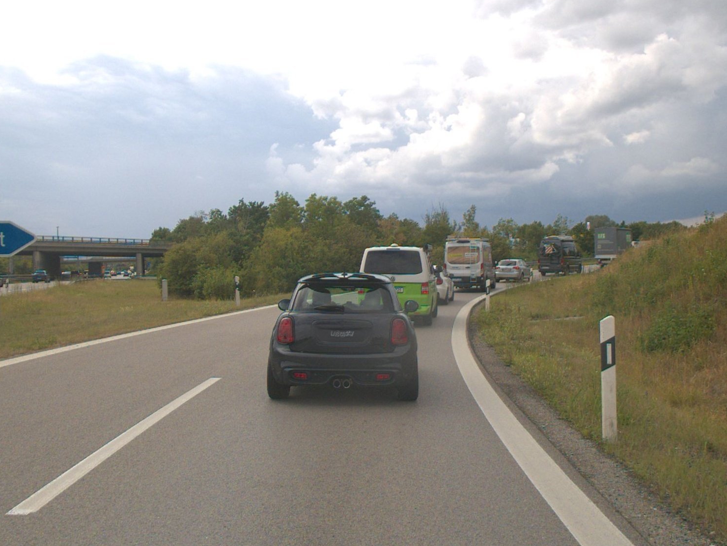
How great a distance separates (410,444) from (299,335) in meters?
1.63

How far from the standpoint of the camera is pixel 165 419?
26.0 ft

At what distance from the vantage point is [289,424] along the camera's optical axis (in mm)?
7686

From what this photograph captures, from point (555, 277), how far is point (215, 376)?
43518 mm

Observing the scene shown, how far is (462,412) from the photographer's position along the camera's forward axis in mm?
8489

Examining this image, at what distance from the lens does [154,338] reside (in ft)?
53.4

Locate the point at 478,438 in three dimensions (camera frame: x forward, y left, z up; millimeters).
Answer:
(7249, -1041, -1424)

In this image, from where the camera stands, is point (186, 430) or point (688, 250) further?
point (688, 250)

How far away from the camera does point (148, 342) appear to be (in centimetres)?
1546

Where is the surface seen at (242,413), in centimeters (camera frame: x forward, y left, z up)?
(836, 128, -141)

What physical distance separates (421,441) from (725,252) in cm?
1469

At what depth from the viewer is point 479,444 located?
22.8ft

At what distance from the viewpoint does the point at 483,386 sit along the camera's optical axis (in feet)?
33.8

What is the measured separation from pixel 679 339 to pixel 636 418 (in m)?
7.50

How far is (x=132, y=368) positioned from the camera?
38.1 ft

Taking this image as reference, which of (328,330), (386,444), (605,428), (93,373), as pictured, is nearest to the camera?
(386,444)

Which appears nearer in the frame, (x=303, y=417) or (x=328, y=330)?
(x=303, y=417)

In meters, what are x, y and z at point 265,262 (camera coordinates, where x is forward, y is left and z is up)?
(50.12, 6.21, 0.60)

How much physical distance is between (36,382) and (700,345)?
10.7m

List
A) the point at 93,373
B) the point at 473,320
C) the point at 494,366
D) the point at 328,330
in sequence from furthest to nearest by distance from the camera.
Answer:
the point at 473,320, the point at 494,366, the point at 93,373, the point at 328,330

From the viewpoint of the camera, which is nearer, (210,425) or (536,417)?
(210,425)

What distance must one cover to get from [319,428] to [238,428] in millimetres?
783

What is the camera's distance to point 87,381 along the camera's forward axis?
1026 cm
